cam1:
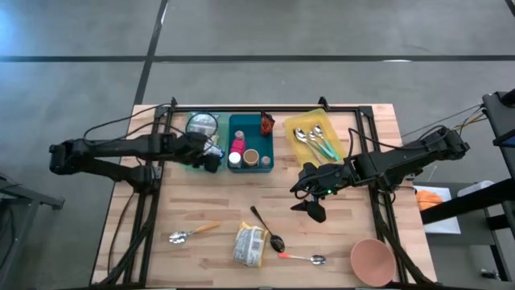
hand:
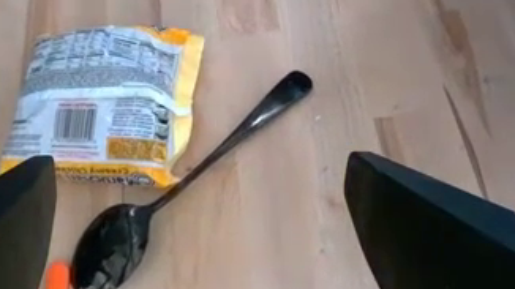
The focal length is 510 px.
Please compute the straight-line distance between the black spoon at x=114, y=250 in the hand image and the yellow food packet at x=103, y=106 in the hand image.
9.1 centimetres
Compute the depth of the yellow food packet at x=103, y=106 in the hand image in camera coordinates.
32.1 centimetres
